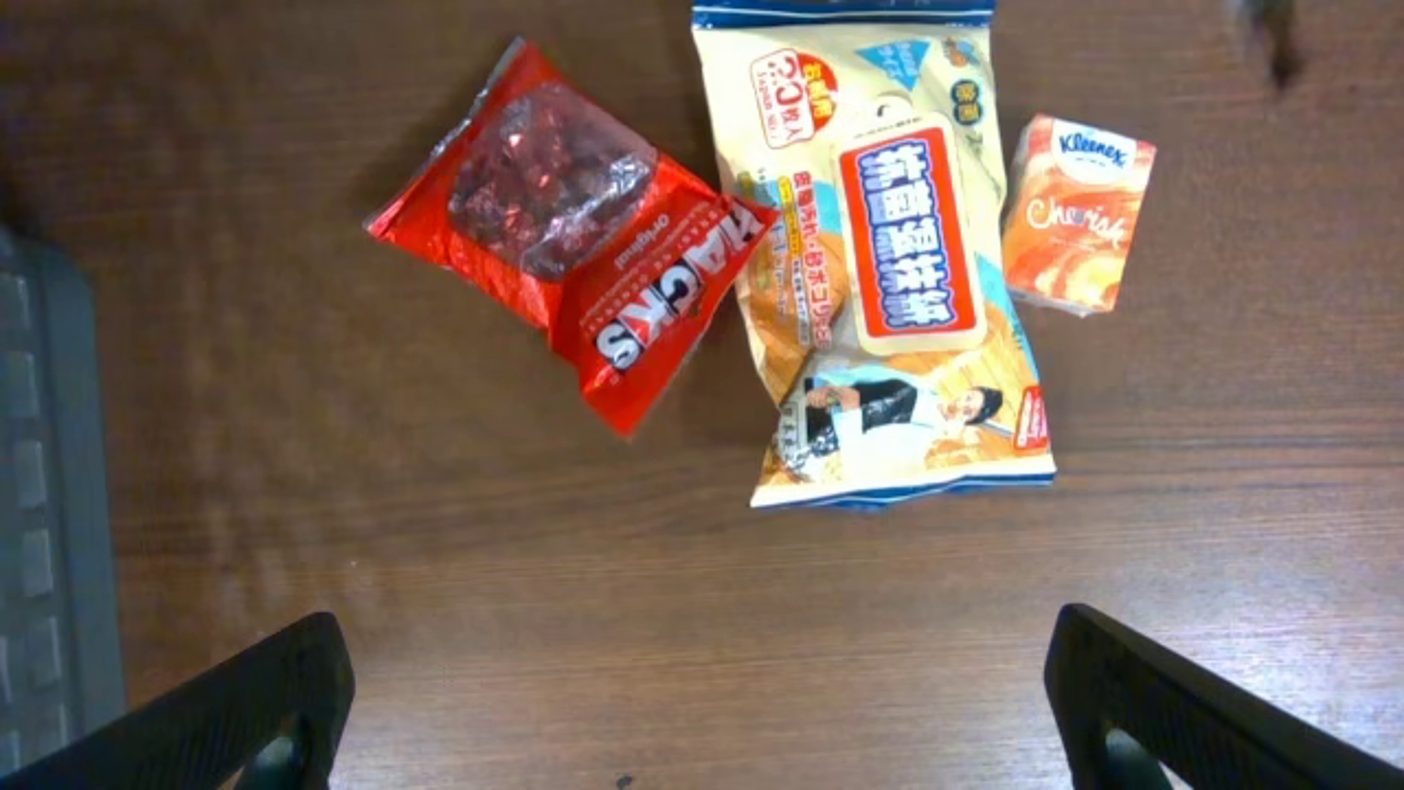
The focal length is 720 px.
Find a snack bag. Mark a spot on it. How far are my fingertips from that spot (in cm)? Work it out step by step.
Where the fingertips would meet: pixel (695, 649), depth ~ 9.5 cm
Snack bag: pixel (850, 84), depth ~ 29.7 cm
Ahead = object depth - fingertip depth = 29.7 - 9.5 = 20.2 cm
Right of the fingertips ~ 6.3 cm
Down from the fingertips ~ -16.4 cm
Distance = sqrt(ahead**2 + right**2 + down**2) = sqrt(20.2**2 + 6.3**2 + (-16.4)**2) = 26.8 cm
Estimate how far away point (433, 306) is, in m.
0.34
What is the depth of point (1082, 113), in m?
0.33
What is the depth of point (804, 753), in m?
0.33
